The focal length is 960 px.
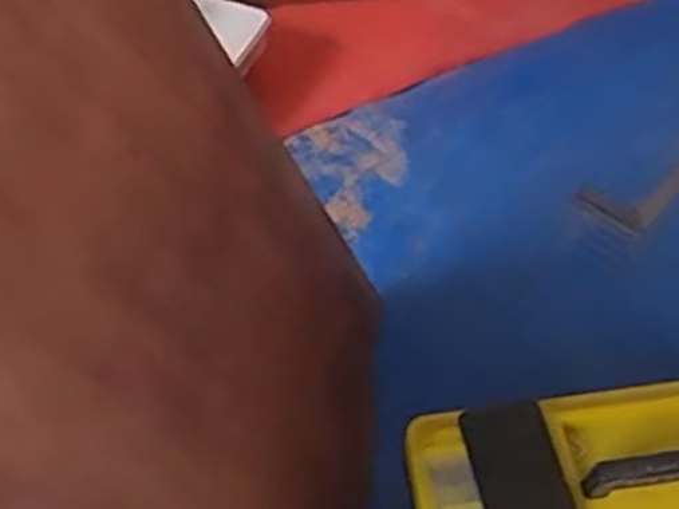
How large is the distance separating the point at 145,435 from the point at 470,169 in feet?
2.46

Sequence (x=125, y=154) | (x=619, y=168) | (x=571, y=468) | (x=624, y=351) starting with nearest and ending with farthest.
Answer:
(x=125, y=154)
(x=571, y=468)
(x=624, y=351)
(x=619, y=168)

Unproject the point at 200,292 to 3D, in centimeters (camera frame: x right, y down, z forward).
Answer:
(-10.6, 2.9, 72.9)

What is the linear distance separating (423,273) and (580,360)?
21.2cm

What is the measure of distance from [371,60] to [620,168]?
1.263ft

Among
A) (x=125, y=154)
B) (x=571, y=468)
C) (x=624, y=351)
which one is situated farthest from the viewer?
(x=624, y=351)

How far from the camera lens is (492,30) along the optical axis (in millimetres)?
1328

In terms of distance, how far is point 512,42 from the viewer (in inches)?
53.37

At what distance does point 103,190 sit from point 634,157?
2.635 feet

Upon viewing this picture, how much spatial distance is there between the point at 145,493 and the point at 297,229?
36.3 cm

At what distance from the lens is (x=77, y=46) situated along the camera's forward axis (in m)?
0.65

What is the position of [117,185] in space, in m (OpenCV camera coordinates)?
(-0.153, -0.047, 0.662)

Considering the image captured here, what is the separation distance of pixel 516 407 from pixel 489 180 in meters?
0.49

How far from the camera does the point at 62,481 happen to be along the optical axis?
0.55m

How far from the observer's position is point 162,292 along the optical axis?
68.5 cm

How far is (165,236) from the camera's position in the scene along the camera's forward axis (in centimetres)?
70.5

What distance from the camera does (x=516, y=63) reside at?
4.368ft

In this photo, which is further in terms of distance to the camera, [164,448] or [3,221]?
[164,448]

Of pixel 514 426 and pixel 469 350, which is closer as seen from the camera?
pixel 514 426

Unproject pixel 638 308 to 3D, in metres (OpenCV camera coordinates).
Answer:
(0.348, 0.063, 1.109)

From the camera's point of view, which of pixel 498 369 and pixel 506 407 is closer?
pixel 506 407

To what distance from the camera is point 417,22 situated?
1377mm

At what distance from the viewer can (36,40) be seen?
0.61 m
